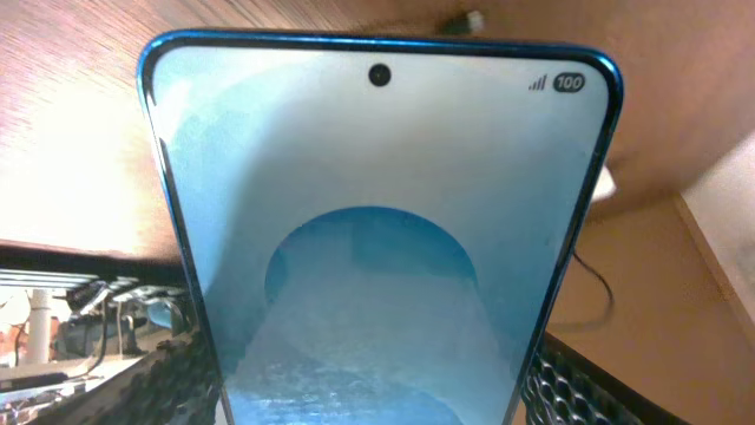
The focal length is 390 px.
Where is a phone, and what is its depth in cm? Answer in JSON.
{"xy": [379, 163], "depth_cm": 6.4}
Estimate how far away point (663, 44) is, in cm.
27.0
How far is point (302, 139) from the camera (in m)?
0.06
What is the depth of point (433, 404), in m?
0.09
